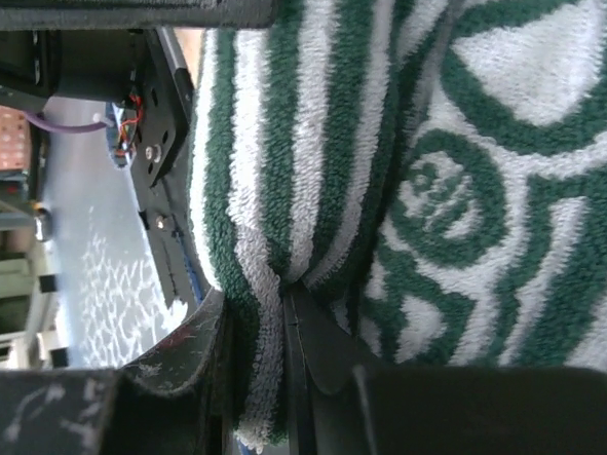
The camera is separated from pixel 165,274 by 12.7 inches.
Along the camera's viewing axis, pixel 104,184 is 17.4 inches out.
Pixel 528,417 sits 1.3 inches from the camera.
